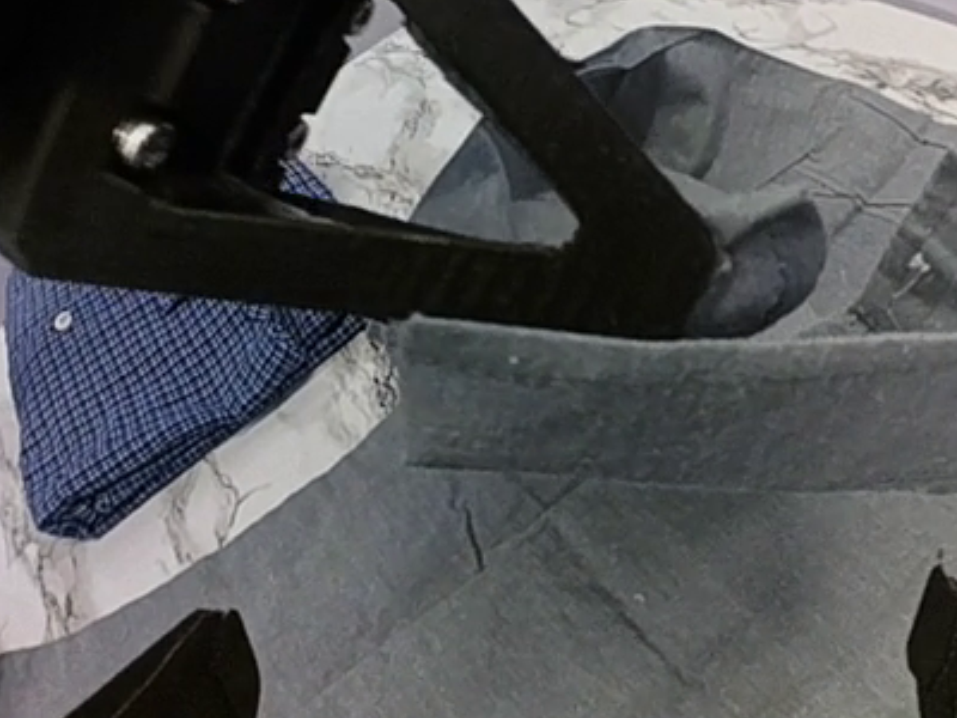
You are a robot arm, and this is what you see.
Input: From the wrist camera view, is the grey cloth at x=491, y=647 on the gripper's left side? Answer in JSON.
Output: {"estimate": true}
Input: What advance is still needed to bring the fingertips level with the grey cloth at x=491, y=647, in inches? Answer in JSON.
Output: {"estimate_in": 4.8}
